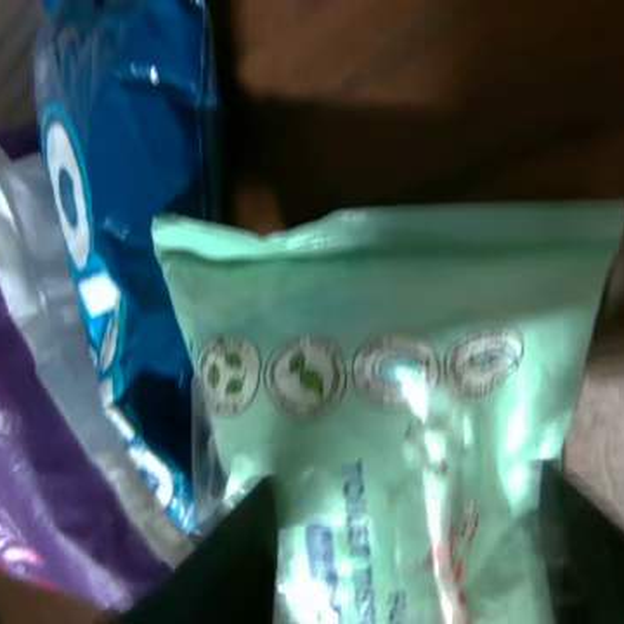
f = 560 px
1. In a mirror-image copy of the picture, is the blue packet at pixel (125, 70) farther right than the green pack?
Yes
2. If the blue packet at pixel (125, 70) were pushed directly away from the green pack, would it move to the left or right in the image?
Left
3. Using screen coordinates where y increases downward, is the dy needed to move a cursor from the blue packet at pixel (125, 70) to the green pack positive or negative?
Positive
